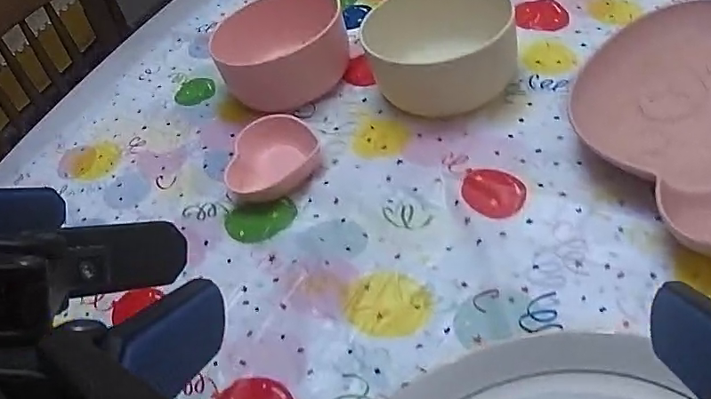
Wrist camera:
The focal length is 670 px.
Prompt: need width of the small pink heart-shaped dish at (278, 150)
Give it in inches. A rough figure will do. Number only.
Response: 3

Prompt: Camera-to-small pink heart-shaped dish at (278, 150) range in inches? A rough figure will do. Number only.
Response: 18

